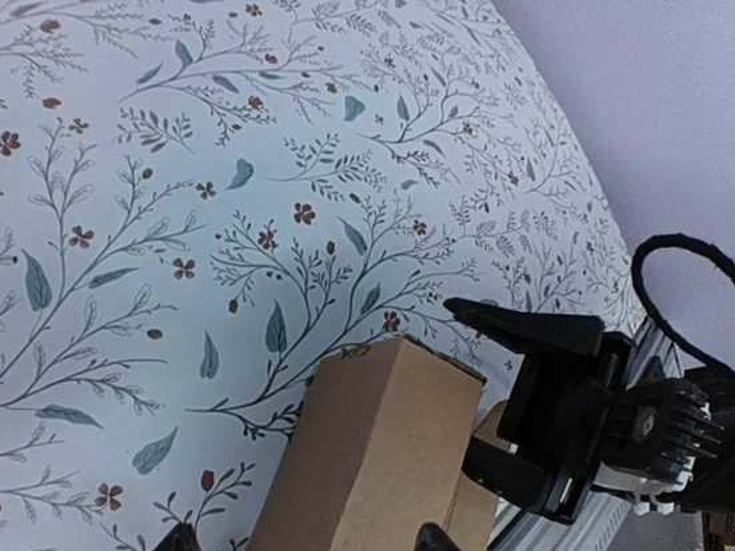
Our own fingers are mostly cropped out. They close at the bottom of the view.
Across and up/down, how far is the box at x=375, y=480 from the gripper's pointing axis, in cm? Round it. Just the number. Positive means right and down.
3, 5
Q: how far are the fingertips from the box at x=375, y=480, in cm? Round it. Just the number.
8
